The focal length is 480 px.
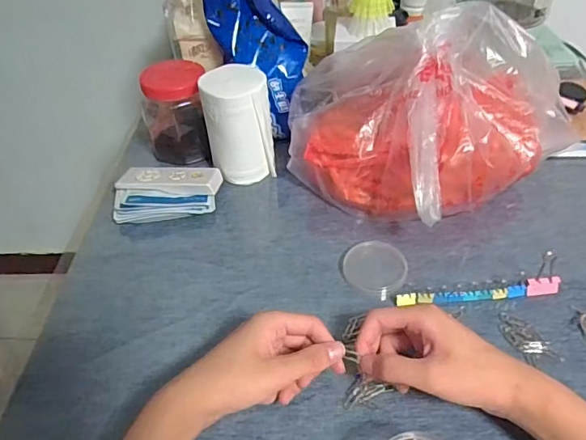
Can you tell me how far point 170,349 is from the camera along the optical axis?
1.531ft

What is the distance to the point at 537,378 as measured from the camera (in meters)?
0.361

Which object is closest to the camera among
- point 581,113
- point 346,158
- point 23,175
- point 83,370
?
point 83,370

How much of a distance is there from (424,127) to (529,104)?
14.8cm

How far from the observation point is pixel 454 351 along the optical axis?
37.4 centimetres

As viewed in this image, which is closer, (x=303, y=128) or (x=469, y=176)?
(x=469, y=176)

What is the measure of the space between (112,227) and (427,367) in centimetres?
40.9

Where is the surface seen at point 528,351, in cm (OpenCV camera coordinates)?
(22.1, 12.3, 44.8)

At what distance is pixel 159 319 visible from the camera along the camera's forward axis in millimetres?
492

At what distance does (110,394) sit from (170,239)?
19.9 centimetres

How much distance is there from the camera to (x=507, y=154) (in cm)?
53.8

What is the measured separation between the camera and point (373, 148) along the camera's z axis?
1.827 ft

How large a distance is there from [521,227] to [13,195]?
156.2 cm

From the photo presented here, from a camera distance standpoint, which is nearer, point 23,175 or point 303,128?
point 303,128

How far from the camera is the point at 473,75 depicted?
55.6 cm

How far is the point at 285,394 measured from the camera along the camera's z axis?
1.313ft

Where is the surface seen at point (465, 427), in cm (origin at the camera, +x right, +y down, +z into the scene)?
(14.4, 17.3, 39.9)

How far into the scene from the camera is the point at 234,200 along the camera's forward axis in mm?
631

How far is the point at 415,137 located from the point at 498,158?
106mm

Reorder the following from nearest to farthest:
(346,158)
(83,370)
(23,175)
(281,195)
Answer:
(83,370), (346,158), (281,195), (23,175)

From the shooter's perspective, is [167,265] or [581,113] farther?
[581,113]

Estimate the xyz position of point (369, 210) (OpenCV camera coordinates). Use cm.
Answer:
(9.4, -1.1, 58.6)

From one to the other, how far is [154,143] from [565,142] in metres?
0.554
